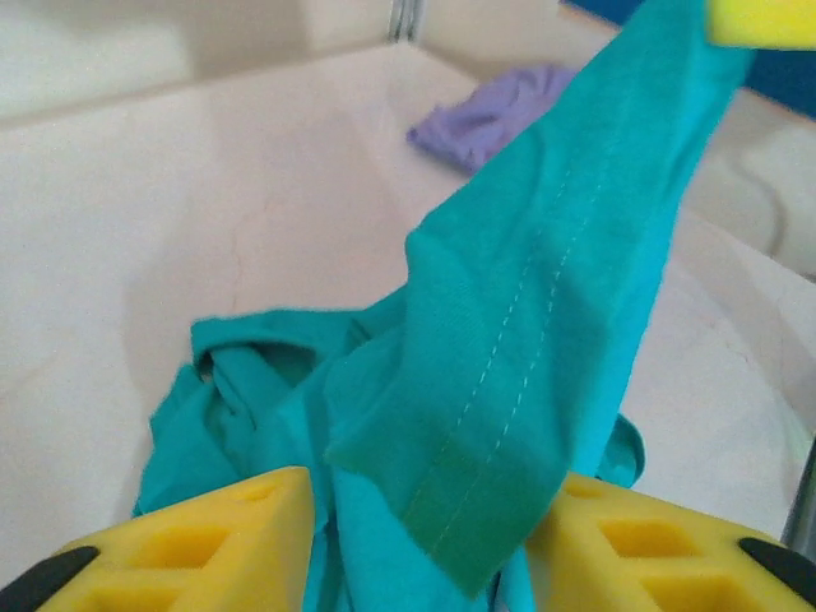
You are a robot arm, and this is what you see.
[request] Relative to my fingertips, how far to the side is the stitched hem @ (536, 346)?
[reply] 0.018 m right or so.
